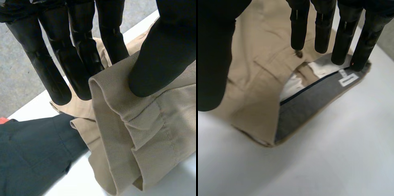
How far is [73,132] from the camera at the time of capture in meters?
0.234

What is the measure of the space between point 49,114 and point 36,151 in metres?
0.216

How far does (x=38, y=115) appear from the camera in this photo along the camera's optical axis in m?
0.483

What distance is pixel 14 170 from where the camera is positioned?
8.64 inches

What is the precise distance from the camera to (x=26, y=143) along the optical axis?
0.238m

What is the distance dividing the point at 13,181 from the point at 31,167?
26mm

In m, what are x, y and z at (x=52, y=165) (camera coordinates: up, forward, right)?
(-0.090, 0.216, -0.061)

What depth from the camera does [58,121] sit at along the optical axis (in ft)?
0.828

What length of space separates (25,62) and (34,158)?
0.540 meters

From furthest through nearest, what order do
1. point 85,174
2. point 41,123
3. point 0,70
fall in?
point 0,70 → point 41,123 → point 85,174

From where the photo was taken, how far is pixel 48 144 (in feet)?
0.749

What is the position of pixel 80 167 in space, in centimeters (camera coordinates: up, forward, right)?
(-9.4, 21.3, -2.3)

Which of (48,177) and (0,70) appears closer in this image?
(48,177)

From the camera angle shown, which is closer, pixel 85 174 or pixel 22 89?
pixel 85 174

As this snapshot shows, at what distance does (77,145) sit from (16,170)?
0.088m

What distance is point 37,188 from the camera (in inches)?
8.05

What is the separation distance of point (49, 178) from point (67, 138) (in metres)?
0.055

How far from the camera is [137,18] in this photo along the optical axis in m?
0.783

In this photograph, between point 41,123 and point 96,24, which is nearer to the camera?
point 41,123

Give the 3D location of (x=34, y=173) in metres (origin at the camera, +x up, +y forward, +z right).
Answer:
(-0.099, 0.213, -0.083)

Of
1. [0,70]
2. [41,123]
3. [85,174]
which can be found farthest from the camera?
[0,70]

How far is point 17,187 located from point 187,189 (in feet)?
0.650

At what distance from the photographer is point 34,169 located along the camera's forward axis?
0.215 metres
